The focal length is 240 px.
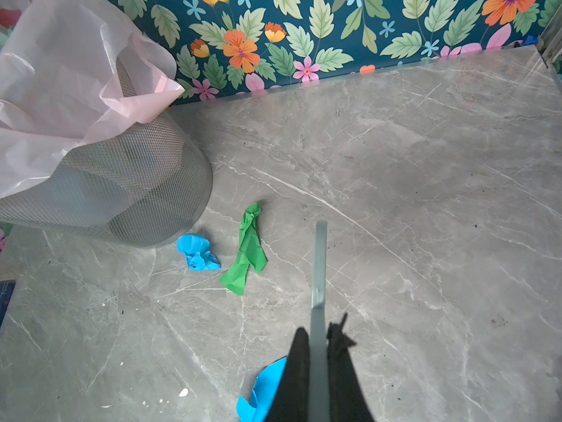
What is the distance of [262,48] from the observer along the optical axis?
473 mm

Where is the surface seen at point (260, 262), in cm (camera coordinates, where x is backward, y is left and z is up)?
(-39.0, 2.9, -7.8)

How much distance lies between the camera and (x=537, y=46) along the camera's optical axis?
368 millimetres

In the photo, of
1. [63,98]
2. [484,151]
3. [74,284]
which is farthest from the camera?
[74,284]

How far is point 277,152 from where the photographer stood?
0.460 m

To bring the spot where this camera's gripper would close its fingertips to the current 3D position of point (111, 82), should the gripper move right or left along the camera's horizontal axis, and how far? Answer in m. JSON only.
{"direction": "left", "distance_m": 0.180}

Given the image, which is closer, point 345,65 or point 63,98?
point 63,98

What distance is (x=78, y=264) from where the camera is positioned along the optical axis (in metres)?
0.511

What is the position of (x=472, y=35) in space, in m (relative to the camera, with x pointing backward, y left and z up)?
(-0.399, -0.366, 0.316)

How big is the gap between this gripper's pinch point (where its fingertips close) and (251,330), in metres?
0.297

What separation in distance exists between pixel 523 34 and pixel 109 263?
0.885 m

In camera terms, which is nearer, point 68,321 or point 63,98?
point 63,98

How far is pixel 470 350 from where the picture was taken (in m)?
0.268

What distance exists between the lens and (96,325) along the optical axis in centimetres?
45.0

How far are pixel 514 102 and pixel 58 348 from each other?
863 millimetres

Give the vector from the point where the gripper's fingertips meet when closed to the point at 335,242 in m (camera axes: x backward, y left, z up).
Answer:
(-0.271, -0.077, 0.002)

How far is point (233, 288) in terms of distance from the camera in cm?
39.3

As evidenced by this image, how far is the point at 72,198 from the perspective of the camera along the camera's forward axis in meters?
0.317

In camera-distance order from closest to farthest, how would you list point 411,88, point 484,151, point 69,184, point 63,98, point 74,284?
point 63,98, point 69,184, point 484,151, point 411,88, point 74,284

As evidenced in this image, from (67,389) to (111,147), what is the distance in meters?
0.375

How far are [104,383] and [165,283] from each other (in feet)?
0.496

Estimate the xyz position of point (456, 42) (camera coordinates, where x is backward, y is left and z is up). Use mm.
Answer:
(-413, -342, 311)

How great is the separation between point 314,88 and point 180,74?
0.298 m

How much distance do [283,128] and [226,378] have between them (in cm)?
40.5

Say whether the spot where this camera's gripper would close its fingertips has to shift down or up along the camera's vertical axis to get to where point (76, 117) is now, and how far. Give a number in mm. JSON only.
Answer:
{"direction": "up", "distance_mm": 128}

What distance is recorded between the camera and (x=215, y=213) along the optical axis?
1.494ft

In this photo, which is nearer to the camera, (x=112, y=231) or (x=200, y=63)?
(x=112, y=231)
